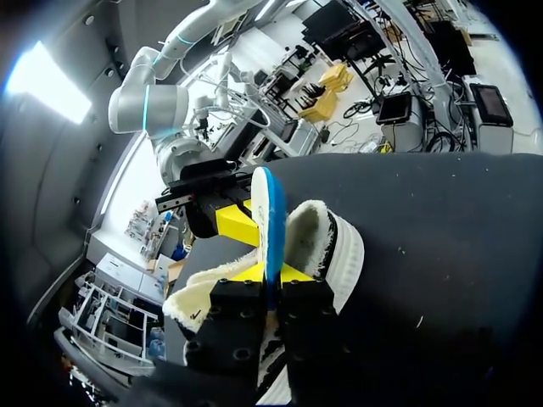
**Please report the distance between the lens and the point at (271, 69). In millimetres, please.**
4649 millimetres

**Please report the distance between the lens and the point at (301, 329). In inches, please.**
2.3 inches

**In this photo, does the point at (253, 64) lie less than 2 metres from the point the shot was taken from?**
No

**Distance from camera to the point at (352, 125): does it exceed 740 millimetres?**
Yes

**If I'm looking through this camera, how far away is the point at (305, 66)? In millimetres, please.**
4448 millimetres

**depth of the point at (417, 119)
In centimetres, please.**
59.7 centimetres

